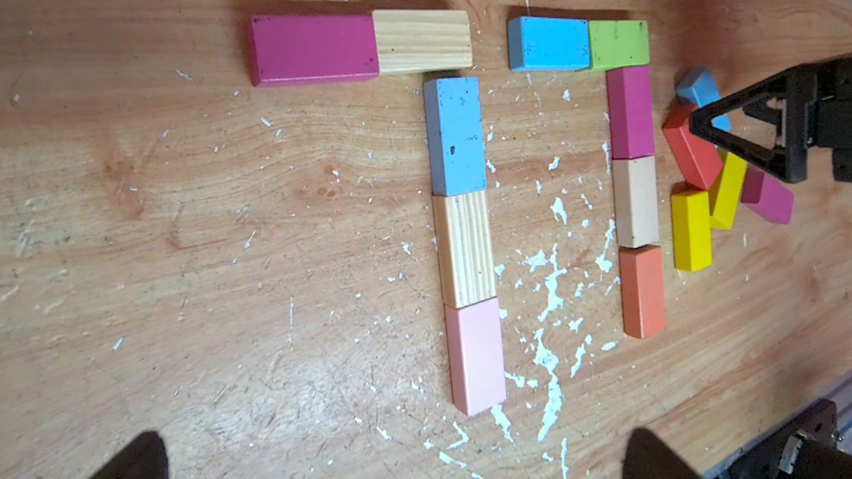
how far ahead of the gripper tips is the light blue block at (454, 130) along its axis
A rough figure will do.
0.18 m
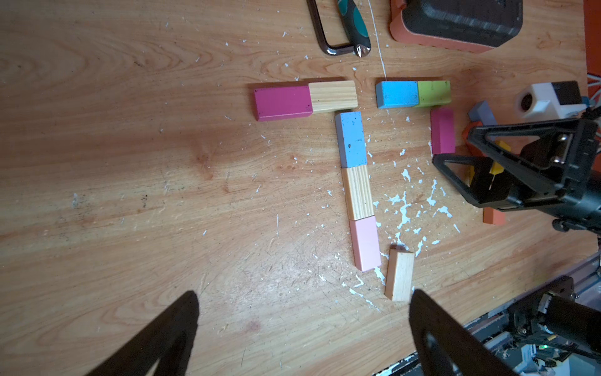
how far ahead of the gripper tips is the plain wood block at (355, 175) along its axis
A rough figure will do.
0.17 m
